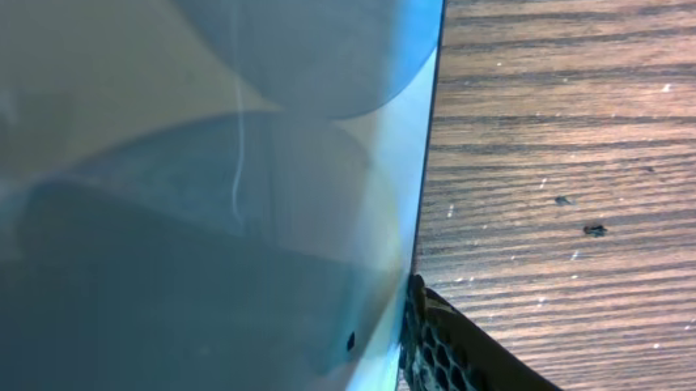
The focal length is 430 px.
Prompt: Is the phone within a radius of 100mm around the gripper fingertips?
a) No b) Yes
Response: b) Yes

